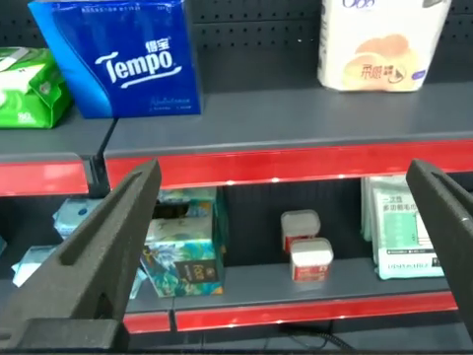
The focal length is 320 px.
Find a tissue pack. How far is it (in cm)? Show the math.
Location: (118, 40)
Opposite edges: (57, 59), (195, 55)
Span in pixels = sqrt((195 - 57)^2 + (59 - 55)^2) = 138 px
Actual span ≈ 16.7 cm
Depth = focal length * actual span / span in pixels = 320 * 16.7 / 138 = 38.7 cm
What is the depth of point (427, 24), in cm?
41.2
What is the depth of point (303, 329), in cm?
97.3
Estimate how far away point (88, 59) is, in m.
0.39
